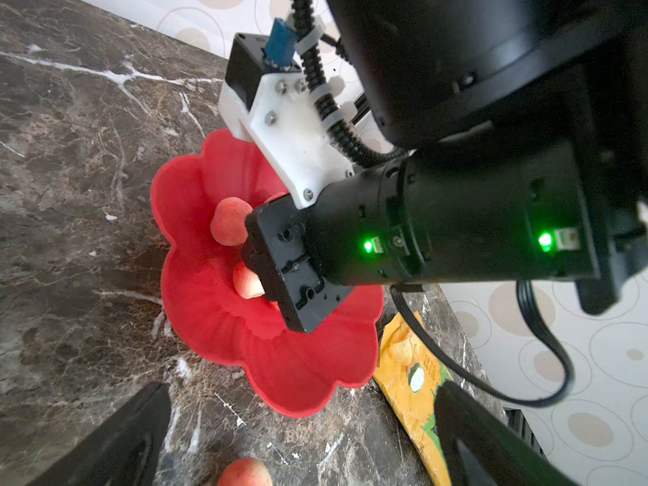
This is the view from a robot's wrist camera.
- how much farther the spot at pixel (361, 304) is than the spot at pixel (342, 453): 6 centimeters
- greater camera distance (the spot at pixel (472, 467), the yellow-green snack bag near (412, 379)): The yellow-green snack bag near (412, 379)
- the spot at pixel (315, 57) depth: 12 centimeters
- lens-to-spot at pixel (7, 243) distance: 15 centimeters
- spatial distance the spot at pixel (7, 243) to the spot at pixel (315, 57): 21 centimeters
